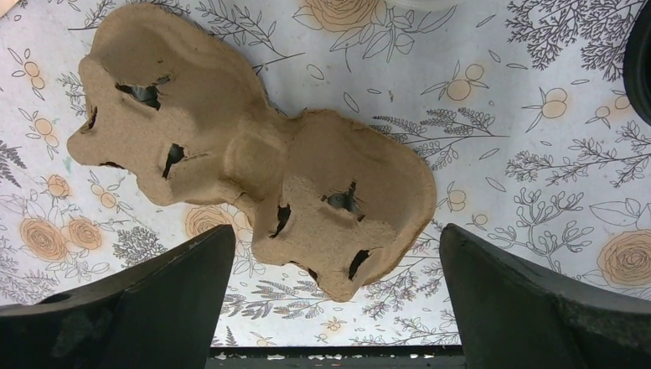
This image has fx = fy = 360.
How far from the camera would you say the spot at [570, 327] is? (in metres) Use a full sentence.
The spot at [570, 327] lies at roughly 0.065m from the camera.
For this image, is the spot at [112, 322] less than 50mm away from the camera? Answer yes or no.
no
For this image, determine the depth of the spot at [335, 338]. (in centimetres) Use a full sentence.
From the viewpoint of this photo, the spot at [335, 338] is 26.9cm away.
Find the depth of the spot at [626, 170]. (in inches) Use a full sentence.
The spot at [626, 170] sits 7.1in from the camera.
